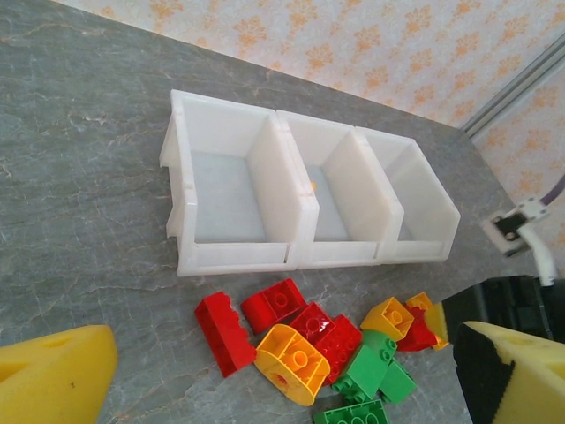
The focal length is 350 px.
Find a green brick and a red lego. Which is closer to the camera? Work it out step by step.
Green brick: at (397, 384), depth ≈ 33.2 cm
Red lego: at (218, 320), depth ≈ 28.5 cm
Compare the depths: 28.5 < 33.2
Answer: red lego
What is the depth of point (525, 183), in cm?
77.9
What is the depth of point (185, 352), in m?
0.289
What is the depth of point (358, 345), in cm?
33.9
